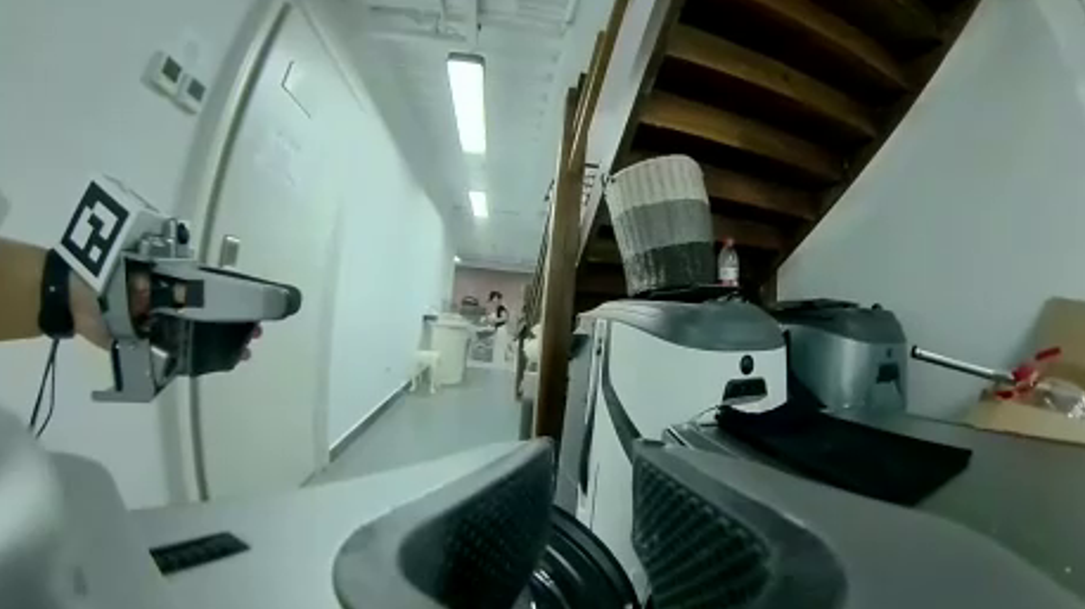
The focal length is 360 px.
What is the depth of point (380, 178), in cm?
224.7
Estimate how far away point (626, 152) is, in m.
1.432
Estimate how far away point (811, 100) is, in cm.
130.3
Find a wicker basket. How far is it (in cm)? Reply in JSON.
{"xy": [666, 223], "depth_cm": 111.8}
